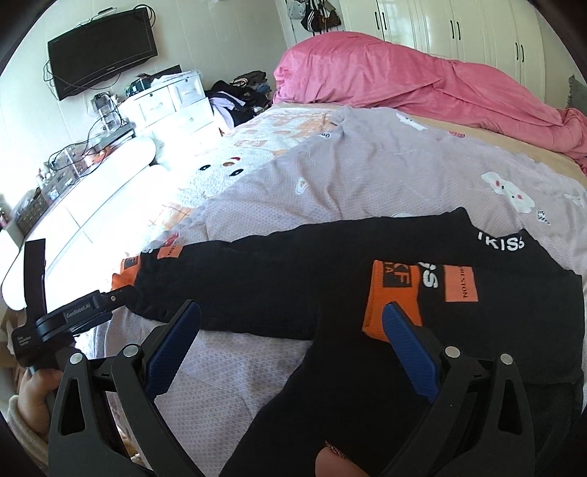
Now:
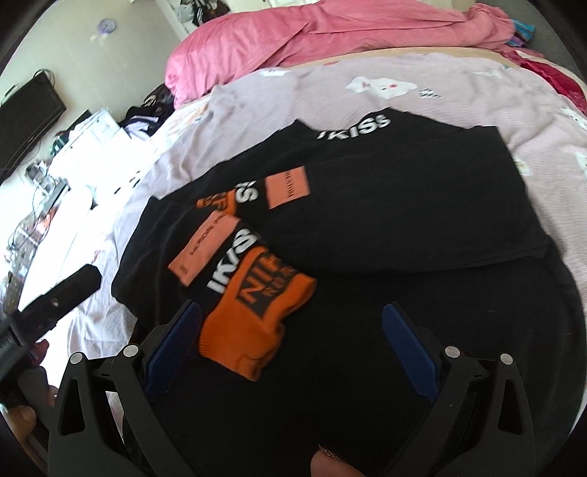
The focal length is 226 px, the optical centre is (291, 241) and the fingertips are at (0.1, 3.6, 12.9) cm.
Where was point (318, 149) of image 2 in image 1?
[478, 251]
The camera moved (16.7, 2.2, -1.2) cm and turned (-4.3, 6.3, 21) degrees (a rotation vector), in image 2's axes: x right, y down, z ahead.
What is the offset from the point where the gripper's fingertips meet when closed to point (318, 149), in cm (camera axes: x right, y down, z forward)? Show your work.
Same point in image 1: (478, 251)
Lens distortion: too large to triangulate
Depth by eye ≈ 24.2 cm
Right of the camera ≈ 3.1 cm
Down from the camera ≈ -10.5 cm
From the fingertips = (right, down, depth) - fingertips = (3.1, -10.5, 24.2) - (0.1, 3.6, 12.9) = (3.0, -14.1, 11.3) cm
Would the fingertips close on that exact spot? no
